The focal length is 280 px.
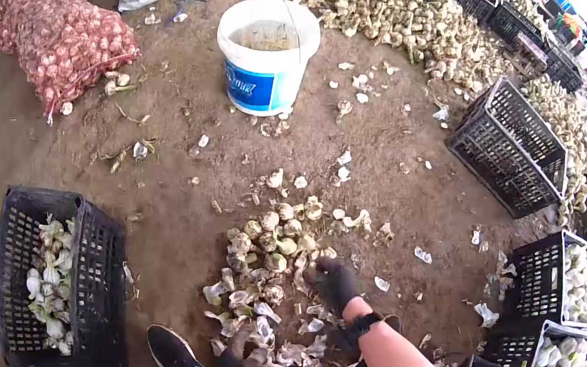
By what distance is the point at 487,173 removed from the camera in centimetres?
78.5

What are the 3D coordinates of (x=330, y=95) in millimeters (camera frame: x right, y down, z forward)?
(117, -289, 887)

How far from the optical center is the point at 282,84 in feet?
2.284

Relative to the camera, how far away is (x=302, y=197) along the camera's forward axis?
2.406 feet

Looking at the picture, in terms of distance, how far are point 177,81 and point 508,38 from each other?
2032 millimetres

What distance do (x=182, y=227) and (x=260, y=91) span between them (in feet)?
1.299

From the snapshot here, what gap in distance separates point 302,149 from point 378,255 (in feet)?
1.177

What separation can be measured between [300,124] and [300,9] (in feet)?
1.099

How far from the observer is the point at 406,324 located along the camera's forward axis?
0.638 meters

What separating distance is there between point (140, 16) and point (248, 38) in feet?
1.852

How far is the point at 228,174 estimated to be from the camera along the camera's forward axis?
724 mm

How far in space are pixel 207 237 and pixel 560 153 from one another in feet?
3.941

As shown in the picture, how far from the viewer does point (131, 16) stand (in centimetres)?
84.8

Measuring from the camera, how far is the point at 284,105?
0.798 meters

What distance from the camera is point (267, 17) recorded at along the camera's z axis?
0.681 meters

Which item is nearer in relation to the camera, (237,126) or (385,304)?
(385,304)

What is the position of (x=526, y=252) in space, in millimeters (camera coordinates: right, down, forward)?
(766, 261, 684)

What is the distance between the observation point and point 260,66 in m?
0.626

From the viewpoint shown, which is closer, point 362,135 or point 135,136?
point 135,136

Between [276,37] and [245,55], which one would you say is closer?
[245,55]

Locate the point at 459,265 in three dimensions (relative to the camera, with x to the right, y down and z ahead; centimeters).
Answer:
(47.7, 25.6, 70.2)
